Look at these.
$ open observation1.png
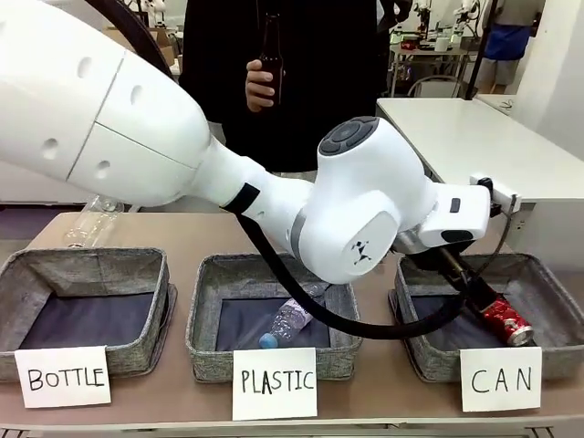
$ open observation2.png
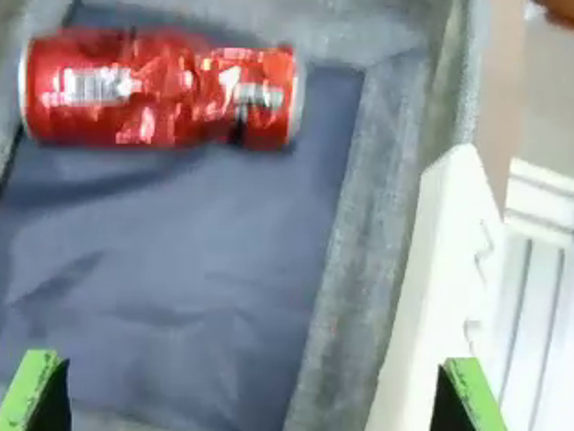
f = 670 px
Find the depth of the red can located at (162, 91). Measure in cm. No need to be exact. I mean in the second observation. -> ~30 cm
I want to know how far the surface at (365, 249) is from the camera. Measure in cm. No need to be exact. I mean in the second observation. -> ~32 cm
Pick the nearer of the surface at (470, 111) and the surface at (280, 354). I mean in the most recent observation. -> the surface at (470, 111)
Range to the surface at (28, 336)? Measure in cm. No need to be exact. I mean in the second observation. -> ~29 cm
